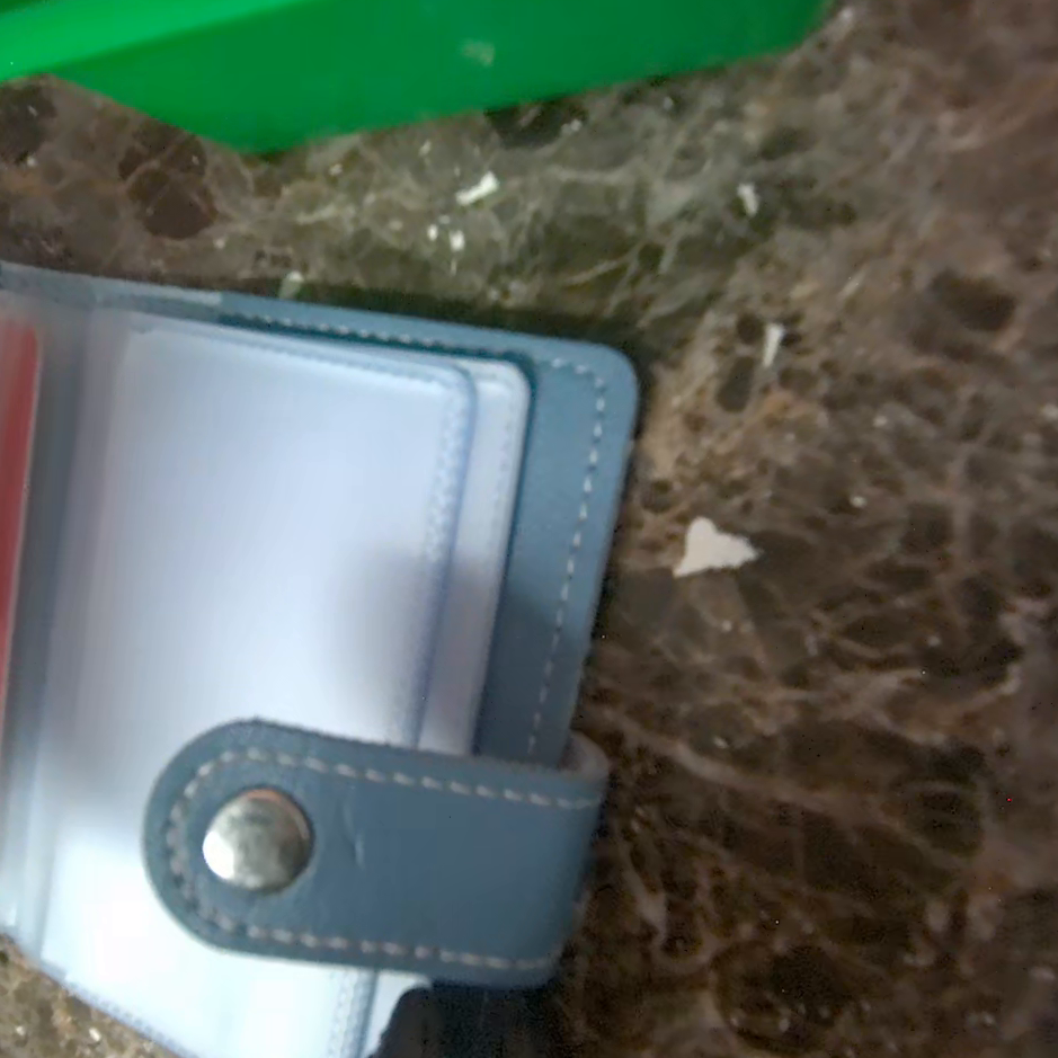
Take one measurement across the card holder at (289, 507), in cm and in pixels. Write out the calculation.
True span ≈ 10.6 cm
Edge pixels: (115, 1016), (217, 295)
Span in the image = √((217 - 115)² + (1016 - 295)²) = 728 px
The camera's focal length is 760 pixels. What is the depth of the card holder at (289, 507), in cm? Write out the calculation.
Depth = focal length × true span / span in the image = 760 × 10.6 / 728 = 11.1 cm
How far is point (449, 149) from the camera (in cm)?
9.7
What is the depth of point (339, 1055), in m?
0.10
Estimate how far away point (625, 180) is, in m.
0.09
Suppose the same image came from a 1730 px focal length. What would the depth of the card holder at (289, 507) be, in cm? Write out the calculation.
Depth = focal length × true span / span in the image = 1730 × 10.6 / 728 = 25.2 cm
